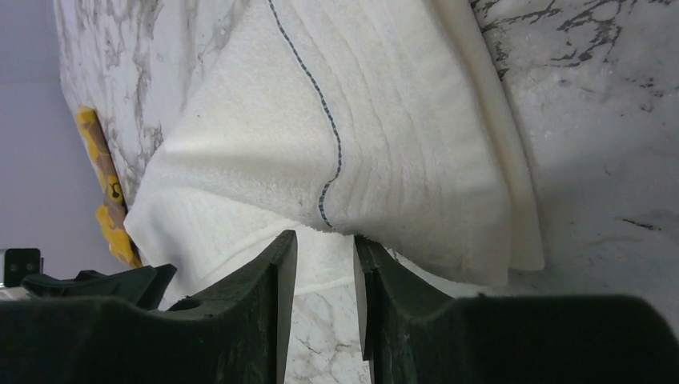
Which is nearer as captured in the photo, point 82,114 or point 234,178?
point 234,178

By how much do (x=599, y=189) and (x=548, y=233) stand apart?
2.1 centimetres

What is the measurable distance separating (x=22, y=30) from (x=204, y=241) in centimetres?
58.8

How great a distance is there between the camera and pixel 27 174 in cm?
69.8

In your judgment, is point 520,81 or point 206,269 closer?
point 520,81

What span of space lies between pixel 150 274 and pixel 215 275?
81 mm

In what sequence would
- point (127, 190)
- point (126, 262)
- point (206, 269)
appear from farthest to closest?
point (126, 262) → point (127, 190) → point (206, 269)

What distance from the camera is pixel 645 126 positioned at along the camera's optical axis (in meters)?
0.087

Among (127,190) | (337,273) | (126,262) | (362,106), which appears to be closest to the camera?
(362,106)

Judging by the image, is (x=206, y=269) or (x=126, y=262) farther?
(x=126, y=262)

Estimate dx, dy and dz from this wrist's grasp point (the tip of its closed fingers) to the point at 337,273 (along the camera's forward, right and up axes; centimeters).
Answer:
(5.0, 0.4, -2.7)

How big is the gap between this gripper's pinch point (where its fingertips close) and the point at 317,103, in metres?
0.060

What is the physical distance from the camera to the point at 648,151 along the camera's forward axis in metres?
0.088

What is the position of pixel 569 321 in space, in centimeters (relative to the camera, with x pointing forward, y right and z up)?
(3.2, 2.1, -1.2)

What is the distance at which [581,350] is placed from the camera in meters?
0.031

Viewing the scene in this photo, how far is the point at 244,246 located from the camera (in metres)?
0.270

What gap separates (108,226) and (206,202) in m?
0.482

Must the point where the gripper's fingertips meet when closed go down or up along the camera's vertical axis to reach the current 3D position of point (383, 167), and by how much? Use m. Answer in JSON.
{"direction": "up", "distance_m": 0.029}

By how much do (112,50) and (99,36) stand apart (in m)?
0.040

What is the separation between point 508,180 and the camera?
110mm

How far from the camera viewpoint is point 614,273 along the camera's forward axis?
101 mm

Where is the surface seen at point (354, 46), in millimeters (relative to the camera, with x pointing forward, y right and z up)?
(132, 5, 57)

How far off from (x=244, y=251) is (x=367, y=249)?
0.598 feet

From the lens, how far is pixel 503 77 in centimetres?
10.7

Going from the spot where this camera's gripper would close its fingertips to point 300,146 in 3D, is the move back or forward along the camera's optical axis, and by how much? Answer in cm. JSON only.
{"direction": "forward", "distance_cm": 2.6}

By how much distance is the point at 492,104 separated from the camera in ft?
0.350

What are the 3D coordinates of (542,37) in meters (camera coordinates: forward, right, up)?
(0.097, 0.056, 0.044)
